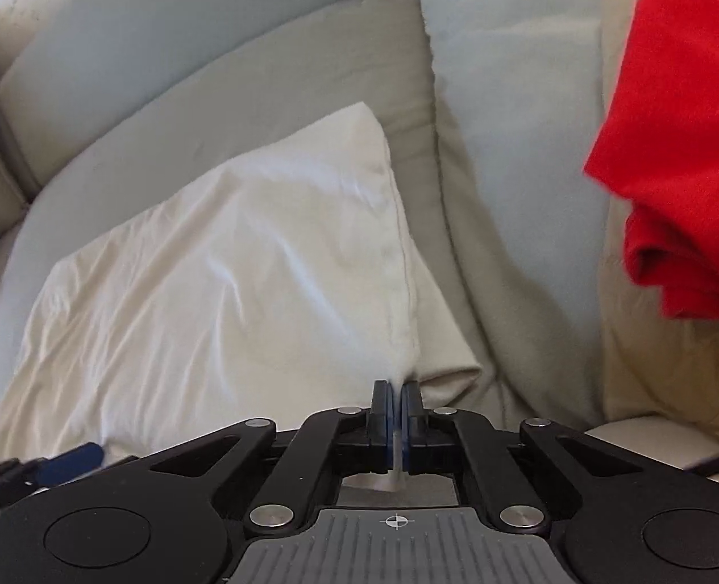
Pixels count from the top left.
Tell me: pixel column 552, row 4 or pixel column 115, row 212, which is nearer the camera? Use a full sentence.
Answer: Of pixel column 552, row 4 and pixel column 115, row 212, the shallower in depth is pixel column 552, row 4.
How far from pixel column 151, row 339 is pixel column 135, row 116? Use a full sentence.
Answer: The Euclidean distance from pixel column 135, row 116 to pixel column 151, row 339 measures 17.0 in.
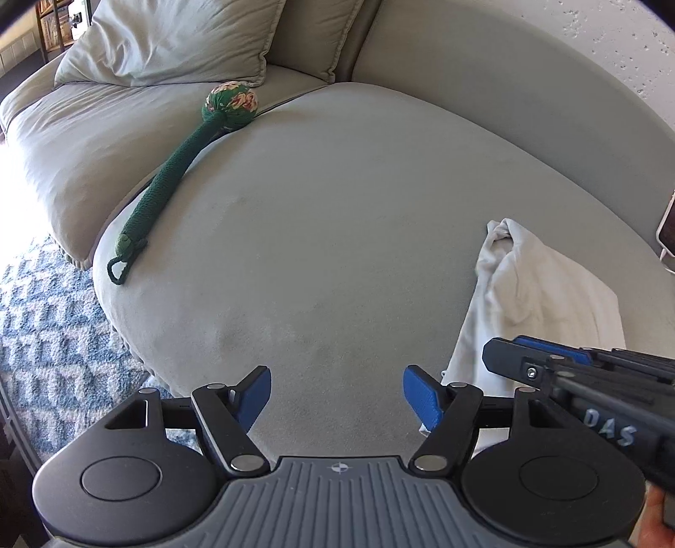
Tell me: pixel column 309, row 323 or pixel column 87, row 411, which is nearer the camera? Use a full sentence.
Answer: Of pixel column 309, row 323 and pixel column 87, row 411, the shallower in depth is pixel column 309, row 323.
How far from pixel column 518, row 424 is pixel column 309, row 323? Use a full sentence.
Answer: The Euclidean distance from pixel column 309, row 323 to pixel column 518, row 424 measures 6.5 in.
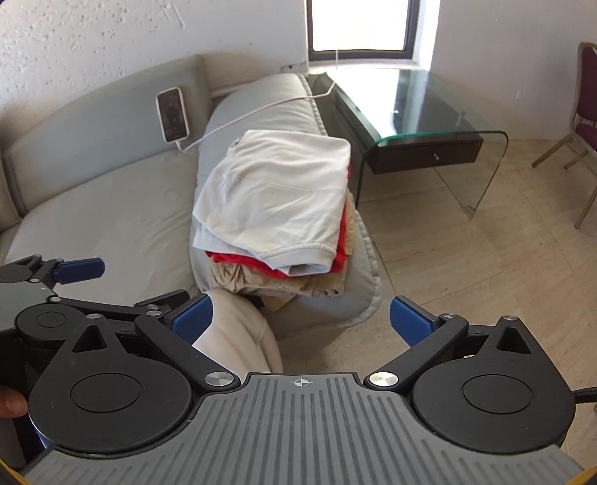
Tell me: pixel column 365, row 233 or pixel column 251, row 52, which is nearer the camera? Use a full sentence.
Answer: Of pixel column 365, row 233 and pixel column 251, row 52, the shallower in depth is pixel column 365, row 233.
How far from pixel column 256, row 210 is pixel column 460, row 201? Use a full sentence.
Answer: The Euclidean distance from pixel column 460, row 201 to pixel column 256, row 210 measures 37.2 in.
